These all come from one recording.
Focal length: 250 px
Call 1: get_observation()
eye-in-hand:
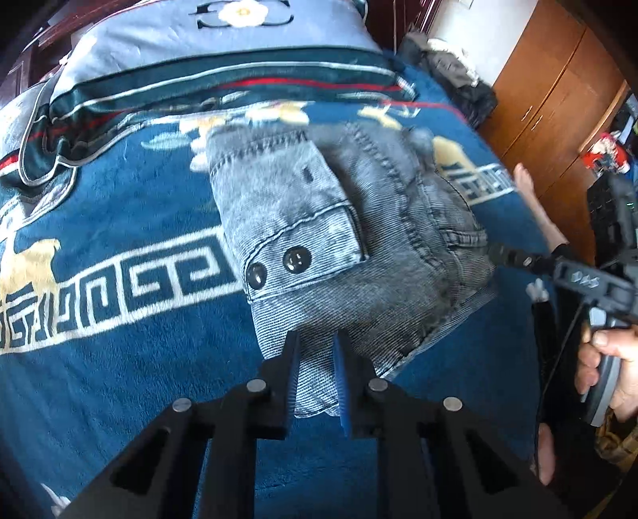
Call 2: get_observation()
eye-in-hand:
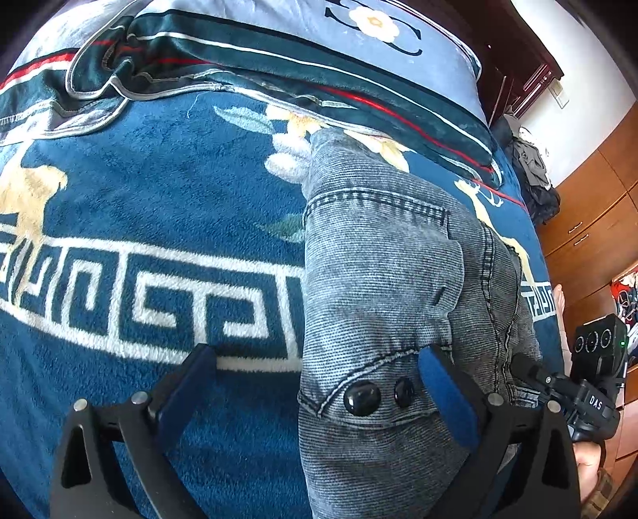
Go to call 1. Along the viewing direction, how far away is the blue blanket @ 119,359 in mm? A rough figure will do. roughly 128 mm
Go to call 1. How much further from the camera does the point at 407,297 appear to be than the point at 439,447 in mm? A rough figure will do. roughly 83 mm
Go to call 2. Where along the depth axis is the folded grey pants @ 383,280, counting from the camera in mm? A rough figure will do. roughly 109 mm
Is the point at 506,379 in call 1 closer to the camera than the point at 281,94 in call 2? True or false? true
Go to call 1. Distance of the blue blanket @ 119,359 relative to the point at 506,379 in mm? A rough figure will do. roughly 343 mm
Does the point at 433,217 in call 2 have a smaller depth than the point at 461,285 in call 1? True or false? true
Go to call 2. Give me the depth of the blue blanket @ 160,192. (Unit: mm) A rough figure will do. roughly 136 mm
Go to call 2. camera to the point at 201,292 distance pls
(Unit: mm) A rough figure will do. roughly 120 mm
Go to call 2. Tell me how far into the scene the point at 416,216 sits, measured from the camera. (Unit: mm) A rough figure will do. roughly 126 mm
